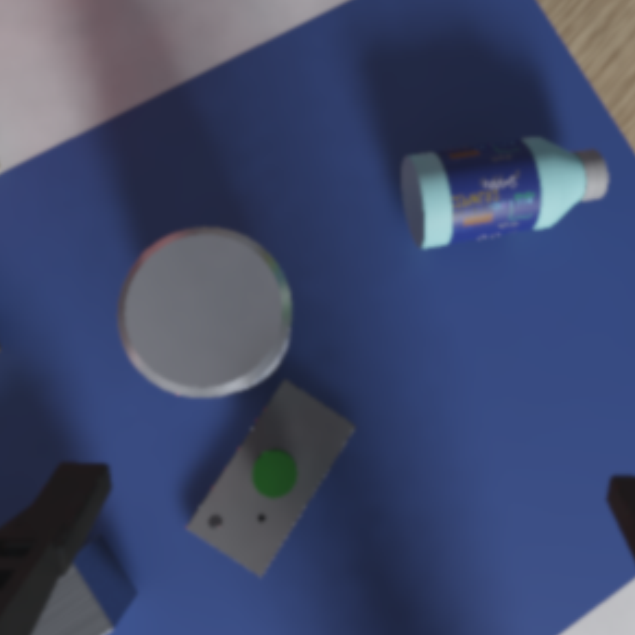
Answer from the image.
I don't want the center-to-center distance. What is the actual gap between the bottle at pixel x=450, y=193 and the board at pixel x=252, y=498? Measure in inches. 4
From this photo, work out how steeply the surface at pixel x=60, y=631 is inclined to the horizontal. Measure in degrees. 0
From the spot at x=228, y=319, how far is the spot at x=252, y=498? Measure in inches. 5
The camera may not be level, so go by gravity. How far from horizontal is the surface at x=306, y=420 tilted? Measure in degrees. 0
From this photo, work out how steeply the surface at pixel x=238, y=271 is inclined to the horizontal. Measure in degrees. 0
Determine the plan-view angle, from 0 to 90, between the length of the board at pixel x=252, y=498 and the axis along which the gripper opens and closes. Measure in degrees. 58
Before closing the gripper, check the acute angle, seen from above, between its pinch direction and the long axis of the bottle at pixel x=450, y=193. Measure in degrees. 12
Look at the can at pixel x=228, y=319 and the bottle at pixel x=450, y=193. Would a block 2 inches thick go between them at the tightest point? Yes.
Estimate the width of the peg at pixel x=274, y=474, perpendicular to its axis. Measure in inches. 1
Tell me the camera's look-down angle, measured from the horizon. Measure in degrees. 85
